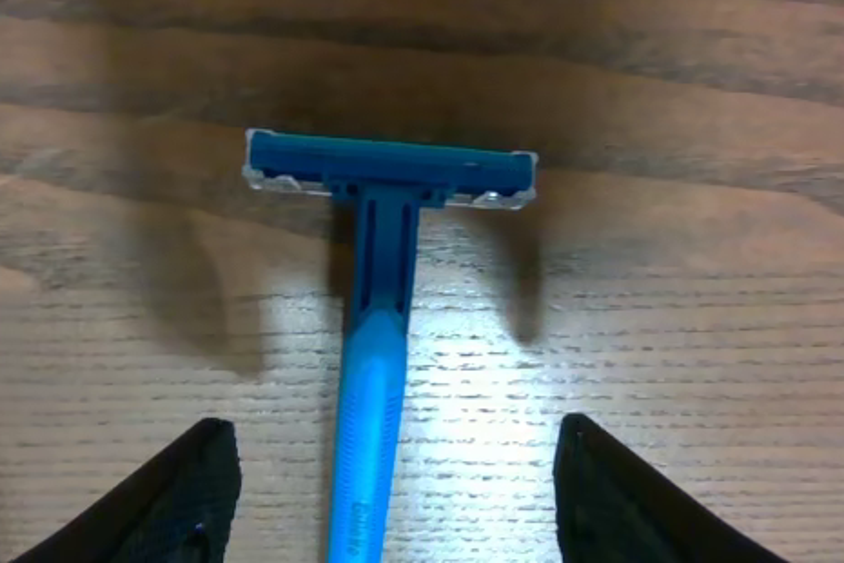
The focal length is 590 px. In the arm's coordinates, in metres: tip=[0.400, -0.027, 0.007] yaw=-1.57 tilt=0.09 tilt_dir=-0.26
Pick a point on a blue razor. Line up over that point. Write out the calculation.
Blue razor: pixel (376, 347)
Where the gripper would land: (374, 446)
Offset right in the image ~ 0.000 m
Offset up in the image ~ 0.020 m
Image right, in the arm's axes = (cos(yaw), sin(yaw)) = (cos(-1.57), sin(-1.57)) = (0.001, -1.000)
Image up, in the arm's axes = (-sin(yaw), cos(yaw)) = (1.000, 0.001)
Move = offset right * image right + offset up * image up = 0.000 * (0.001, -1.000) + 0.020 * (1.000, 0.001) = (0.020, 0.000) m
Goal = tip + move = (0.400, -0.027) + (0.020, 0.000) = (0.420, -0.027) m
Length of the move = sqrt(0.020**2 + 0.000**2) = 0.02000 m
Lined up to begin with (within 0.02 m)? 0.02000 >= 0.02, so no
